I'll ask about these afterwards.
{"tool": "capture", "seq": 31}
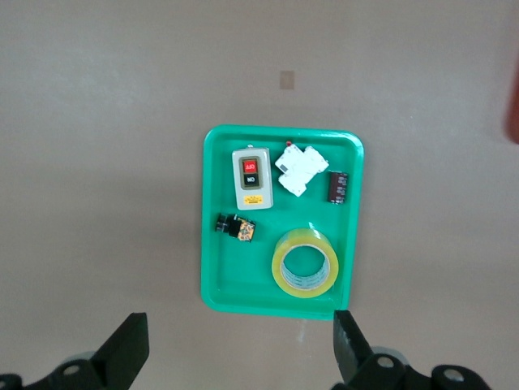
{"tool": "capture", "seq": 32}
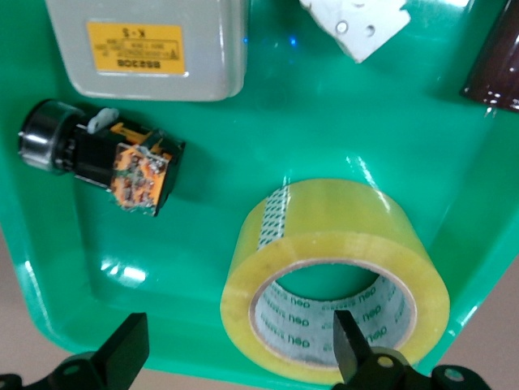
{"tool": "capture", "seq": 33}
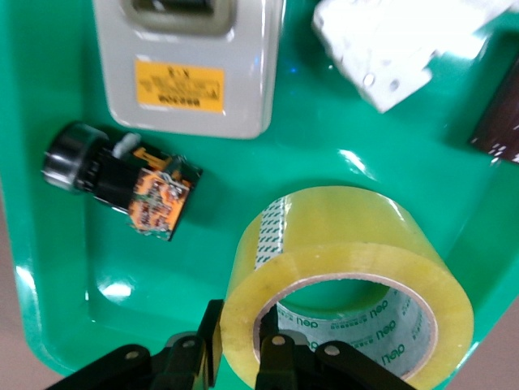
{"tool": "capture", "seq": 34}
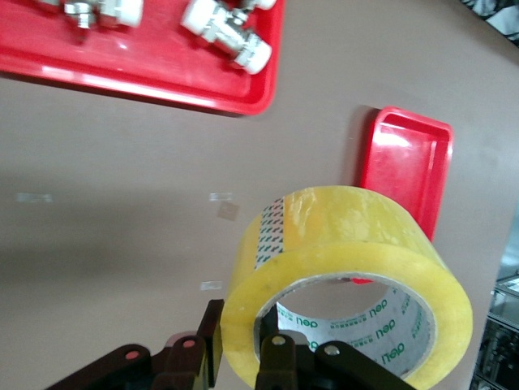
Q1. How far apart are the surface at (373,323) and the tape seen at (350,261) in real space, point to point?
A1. 3.5 inches.

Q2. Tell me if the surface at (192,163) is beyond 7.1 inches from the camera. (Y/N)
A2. Y.

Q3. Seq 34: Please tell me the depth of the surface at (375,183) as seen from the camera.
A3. 24.1 inches.

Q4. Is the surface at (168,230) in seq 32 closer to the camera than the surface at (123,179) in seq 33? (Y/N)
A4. N.

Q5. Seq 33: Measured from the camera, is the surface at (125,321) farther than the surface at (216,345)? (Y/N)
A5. Y.

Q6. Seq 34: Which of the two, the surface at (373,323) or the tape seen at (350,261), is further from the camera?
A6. The surface at (373,323).

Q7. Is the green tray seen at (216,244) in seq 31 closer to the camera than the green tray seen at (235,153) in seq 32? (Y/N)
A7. N.

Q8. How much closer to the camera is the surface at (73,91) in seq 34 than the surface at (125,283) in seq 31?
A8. 11.1 inches.

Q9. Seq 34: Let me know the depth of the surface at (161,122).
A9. 14.9 inches.

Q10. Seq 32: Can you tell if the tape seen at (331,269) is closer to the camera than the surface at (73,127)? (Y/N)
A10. N.

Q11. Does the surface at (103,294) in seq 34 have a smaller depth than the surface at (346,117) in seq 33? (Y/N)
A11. N.

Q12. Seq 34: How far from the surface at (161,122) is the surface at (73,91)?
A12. 3.7 inches.

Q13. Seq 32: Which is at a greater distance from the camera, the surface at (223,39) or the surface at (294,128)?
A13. The surface at (294,128).

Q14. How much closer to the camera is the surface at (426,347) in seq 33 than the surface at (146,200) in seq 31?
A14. 17.1 inches.

